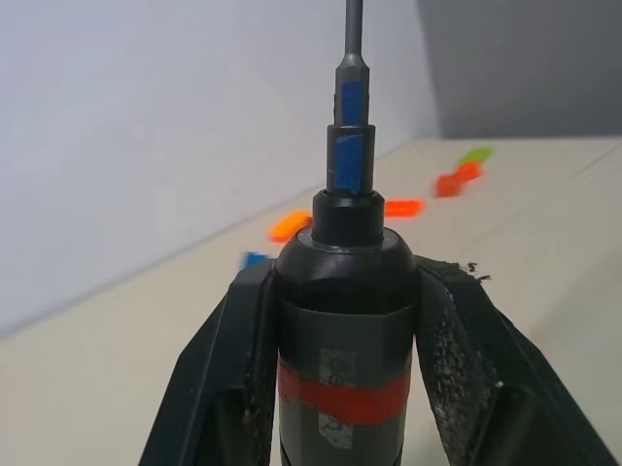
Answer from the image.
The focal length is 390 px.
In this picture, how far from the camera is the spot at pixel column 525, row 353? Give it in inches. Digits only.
2.5
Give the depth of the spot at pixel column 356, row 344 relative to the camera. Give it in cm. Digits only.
8.0
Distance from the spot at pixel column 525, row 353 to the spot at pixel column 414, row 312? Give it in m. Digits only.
0.026
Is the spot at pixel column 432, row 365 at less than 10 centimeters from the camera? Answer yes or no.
yes
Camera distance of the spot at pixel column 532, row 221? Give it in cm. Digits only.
38.8
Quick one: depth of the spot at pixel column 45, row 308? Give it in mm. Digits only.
539
